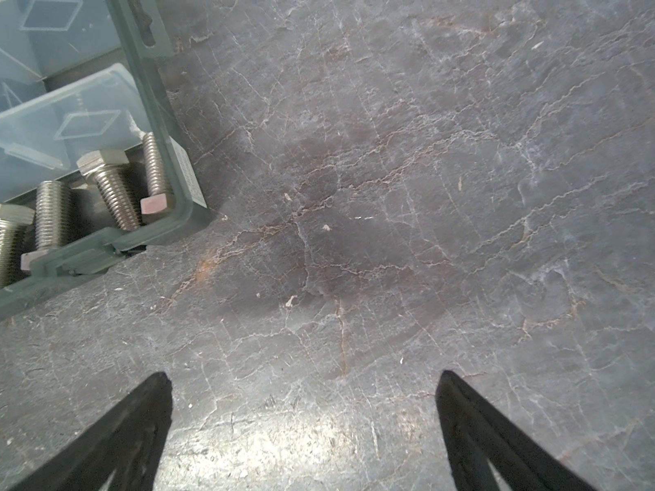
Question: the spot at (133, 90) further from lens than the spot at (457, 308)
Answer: No

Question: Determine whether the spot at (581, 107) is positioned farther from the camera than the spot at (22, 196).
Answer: Yes

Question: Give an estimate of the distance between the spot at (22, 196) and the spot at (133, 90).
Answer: Around 109 millimeters

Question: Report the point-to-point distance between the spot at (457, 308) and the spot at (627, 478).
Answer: Around 124 millimeters

